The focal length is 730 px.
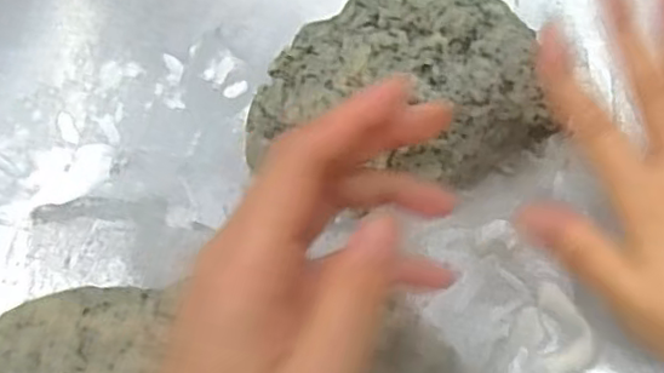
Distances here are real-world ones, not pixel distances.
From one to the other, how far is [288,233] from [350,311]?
0.092 feet

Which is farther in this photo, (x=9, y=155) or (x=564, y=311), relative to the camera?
(x=9, y=155)

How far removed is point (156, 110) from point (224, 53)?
0.143 ft

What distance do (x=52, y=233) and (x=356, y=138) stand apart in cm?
20.9

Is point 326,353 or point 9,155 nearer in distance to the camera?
point 326,353

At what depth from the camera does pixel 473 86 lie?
0.317 meters

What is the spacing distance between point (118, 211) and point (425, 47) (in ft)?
0.549

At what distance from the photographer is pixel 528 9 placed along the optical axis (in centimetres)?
36.5

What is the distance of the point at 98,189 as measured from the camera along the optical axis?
1.237 feet

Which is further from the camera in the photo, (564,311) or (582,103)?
(564,311)

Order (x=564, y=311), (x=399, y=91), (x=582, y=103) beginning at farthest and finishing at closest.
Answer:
(x=564, y=311) → (x=582, y=103) → (x=399, y=91)

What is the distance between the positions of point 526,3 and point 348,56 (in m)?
0.104

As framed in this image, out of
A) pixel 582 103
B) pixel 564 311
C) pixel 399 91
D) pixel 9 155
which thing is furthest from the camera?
pixel 9 155

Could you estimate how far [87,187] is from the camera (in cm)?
37.8

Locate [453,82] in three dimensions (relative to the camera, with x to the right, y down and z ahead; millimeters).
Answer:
(54, -46, 317)

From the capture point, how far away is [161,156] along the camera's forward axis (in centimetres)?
37.6

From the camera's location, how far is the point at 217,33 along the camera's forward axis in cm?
39.0

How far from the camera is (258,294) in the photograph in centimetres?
20.9

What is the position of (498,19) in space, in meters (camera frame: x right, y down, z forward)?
(0.077, -0.077, 0.327)

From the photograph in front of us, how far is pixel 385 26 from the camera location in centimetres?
33.3

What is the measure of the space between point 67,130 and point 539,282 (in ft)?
0.793

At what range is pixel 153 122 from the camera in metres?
0.382

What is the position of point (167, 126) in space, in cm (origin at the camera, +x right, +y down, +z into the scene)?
(-7.9, -3.1, 38.0)
